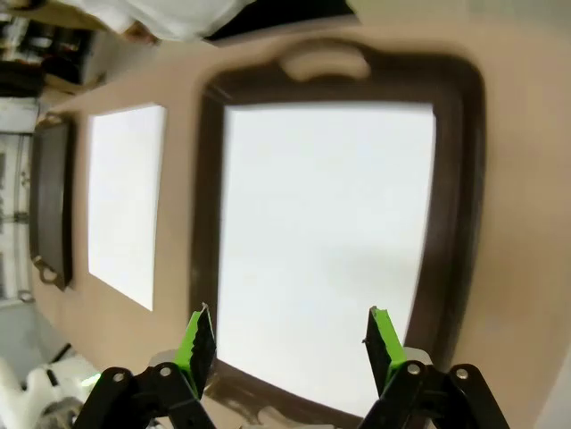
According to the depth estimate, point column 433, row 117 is 23.4 centimetres from the camera.
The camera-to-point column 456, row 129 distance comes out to 22.5 centimetres.
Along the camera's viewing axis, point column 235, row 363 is 36.6 centimetres out.
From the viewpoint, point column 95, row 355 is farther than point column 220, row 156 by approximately 23.2 centimetres.
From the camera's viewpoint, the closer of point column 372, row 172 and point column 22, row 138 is point column 372, row 172.
